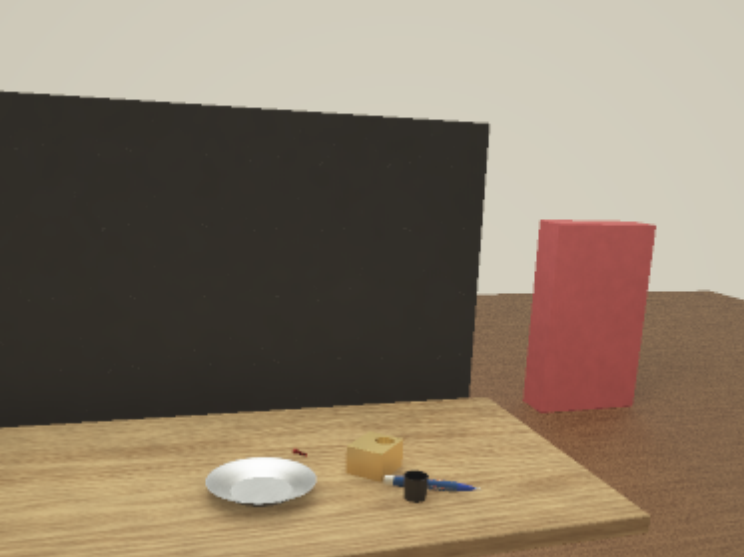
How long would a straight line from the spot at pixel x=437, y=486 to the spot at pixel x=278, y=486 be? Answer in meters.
0.24
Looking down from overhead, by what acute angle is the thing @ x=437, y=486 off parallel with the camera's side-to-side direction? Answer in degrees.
9
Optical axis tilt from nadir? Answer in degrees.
80
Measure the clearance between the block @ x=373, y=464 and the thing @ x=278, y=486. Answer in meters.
0.06
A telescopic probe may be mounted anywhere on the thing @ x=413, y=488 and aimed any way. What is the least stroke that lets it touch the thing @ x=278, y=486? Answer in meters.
0.13
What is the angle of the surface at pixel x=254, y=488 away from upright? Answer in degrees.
89
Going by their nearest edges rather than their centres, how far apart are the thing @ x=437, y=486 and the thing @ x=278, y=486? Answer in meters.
0.10
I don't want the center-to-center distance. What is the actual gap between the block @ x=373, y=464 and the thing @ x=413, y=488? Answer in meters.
0.05
